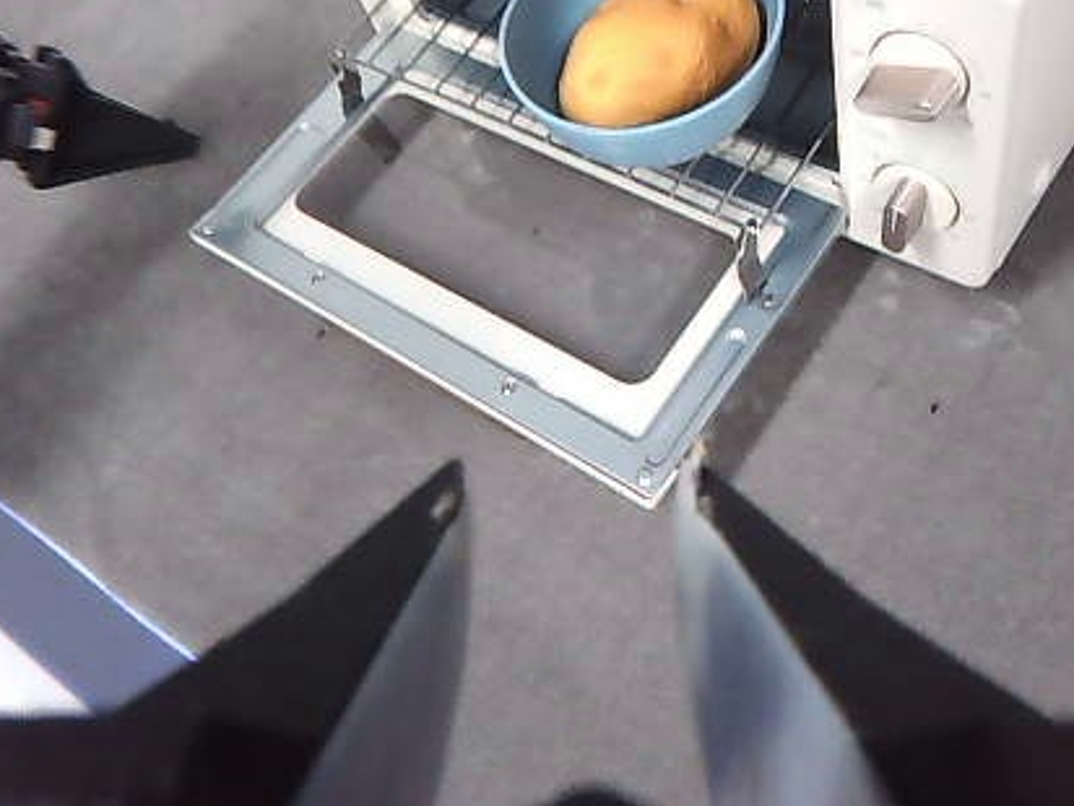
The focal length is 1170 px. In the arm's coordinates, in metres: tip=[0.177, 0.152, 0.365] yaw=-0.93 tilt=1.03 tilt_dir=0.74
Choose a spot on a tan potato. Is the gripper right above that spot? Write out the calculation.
Tan potato: pixel (672, 40)
Going straight down, the gripper lands: below the image
Error right in the image ≈ 0.007 m
Error up in the image ≈ 0.297 m
Image right, in the arm's axes = (cos(yaw), sin(yaw)) = (cos(-0.93), sin(-0.93)) = (0.598, -0.802)
Image up, in the arm's axes = (-sin(yaw), cos(yaw)) = (0.802, 0.598)
Move = error right × image right + error up × image up = 0.007 × (0.598, -0.802) + 0.297 × (0.802, 0.598) = (0.242, 0.172) m
New position = tip + move = (0.177, 0.152) + (0.242, 0.172) = (0.419, 0.324) m
Distance to move = √(0.242² + 0.172²) = 0.297 m
Lined up (within 0.02 m)? 0.297 ≥ 0.02, so no
